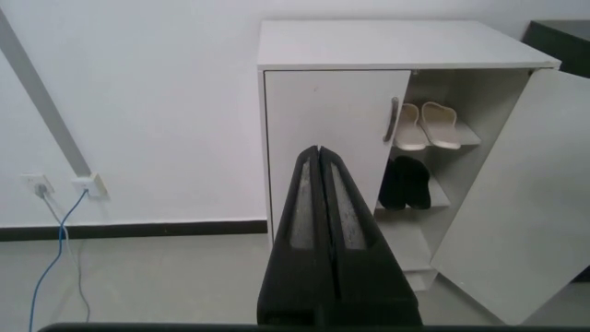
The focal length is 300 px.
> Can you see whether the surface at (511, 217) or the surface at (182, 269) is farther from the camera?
The surface at (182, 269).
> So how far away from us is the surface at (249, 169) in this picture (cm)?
98 centimetres.
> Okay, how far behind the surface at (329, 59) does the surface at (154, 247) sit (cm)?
63 centimetres.
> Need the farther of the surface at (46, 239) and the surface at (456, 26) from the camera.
The surface at (46, 239).
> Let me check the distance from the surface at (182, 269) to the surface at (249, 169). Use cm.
44 centimetres.
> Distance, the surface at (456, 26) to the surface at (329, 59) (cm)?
39 centimetres.
